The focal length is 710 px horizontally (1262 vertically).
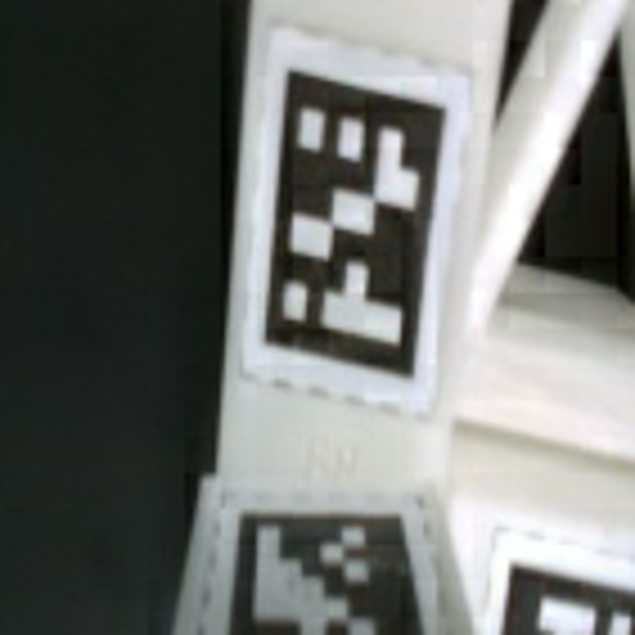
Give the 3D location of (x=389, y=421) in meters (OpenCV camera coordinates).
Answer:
(0.010, 0.008, 0.099)

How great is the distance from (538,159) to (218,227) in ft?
0.344

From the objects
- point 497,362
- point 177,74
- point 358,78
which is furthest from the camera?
point 177,74

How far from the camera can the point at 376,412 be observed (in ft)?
0.325

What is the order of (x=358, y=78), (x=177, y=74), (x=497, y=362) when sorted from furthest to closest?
(x=177, y=74) > (x=497, y=362) > (x=358, y=78)

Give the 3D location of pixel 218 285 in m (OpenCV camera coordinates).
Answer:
(-0.027, -0.005, 0.192)

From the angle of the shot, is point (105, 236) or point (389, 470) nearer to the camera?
point (389, 470)

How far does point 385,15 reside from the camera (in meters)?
0.091

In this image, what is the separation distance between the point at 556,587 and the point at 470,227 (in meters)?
0.036

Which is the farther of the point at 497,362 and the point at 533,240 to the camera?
the point at 533,240

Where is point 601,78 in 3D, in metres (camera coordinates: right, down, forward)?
(0.073, -0.034, 0.191)

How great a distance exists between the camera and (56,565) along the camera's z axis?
0.201m

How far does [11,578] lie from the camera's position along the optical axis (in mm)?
201

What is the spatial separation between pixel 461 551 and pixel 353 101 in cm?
4.2

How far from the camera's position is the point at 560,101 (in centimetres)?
10.1

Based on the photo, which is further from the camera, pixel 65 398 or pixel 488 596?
pixel 65 398

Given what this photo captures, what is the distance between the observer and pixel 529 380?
113 mm

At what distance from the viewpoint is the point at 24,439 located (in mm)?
195

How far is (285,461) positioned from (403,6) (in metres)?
0.038

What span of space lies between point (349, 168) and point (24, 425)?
136mm

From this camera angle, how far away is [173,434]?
0.198 m

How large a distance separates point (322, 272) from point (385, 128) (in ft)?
0.044

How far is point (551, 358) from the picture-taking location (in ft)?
0.373
